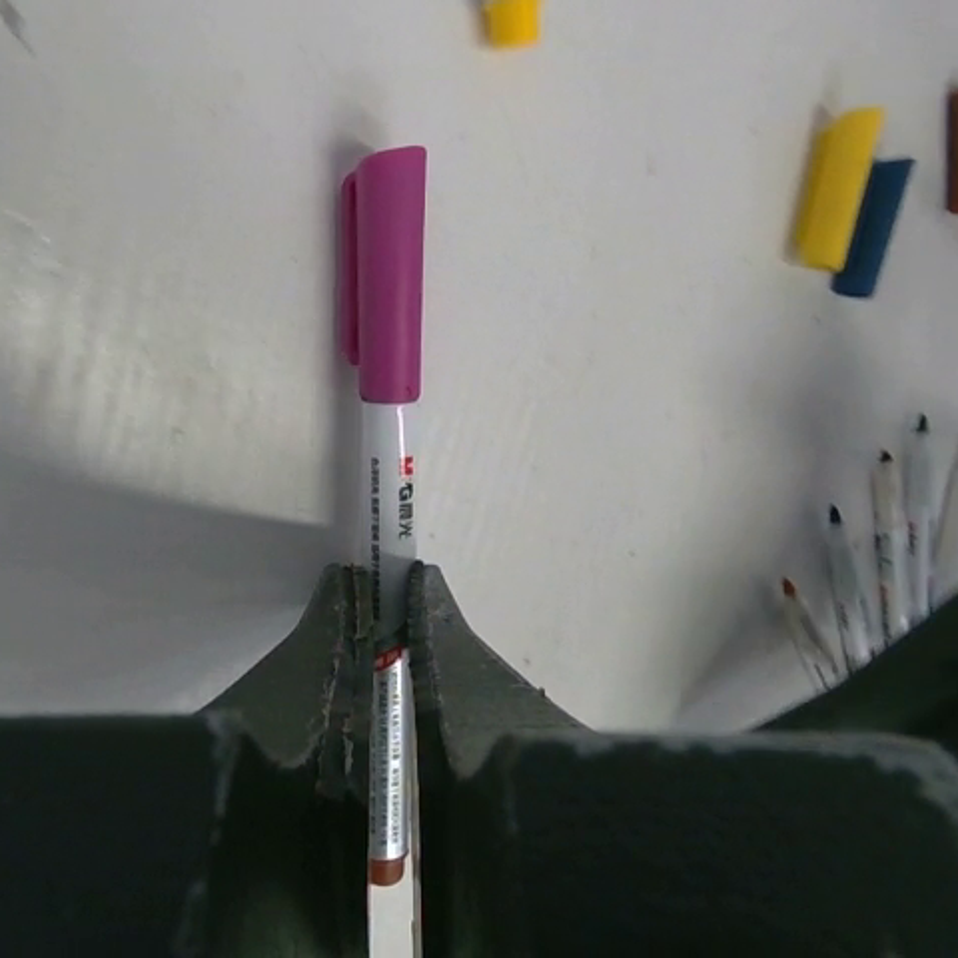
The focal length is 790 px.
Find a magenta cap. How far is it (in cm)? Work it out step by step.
Location: (382, 194)
Endpoints: (379, 402), (384, 152)
Span in pixels = sqrt((384 - 379)**2 + (402 - 152)**2) = 250 px
True span ~ 3.9 cm
Depth = focal length * true span / span in pixels = 790 * 3.9 / 250 = 12.3 cm
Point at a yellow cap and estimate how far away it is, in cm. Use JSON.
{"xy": [519, 28], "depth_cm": 13.9}
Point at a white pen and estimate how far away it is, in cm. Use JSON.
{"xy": [919, 468], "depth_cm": 29.7}
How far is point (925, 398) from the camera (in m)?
0.297
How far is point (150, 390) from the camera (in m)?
0.123
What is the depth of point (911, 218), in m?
0.259
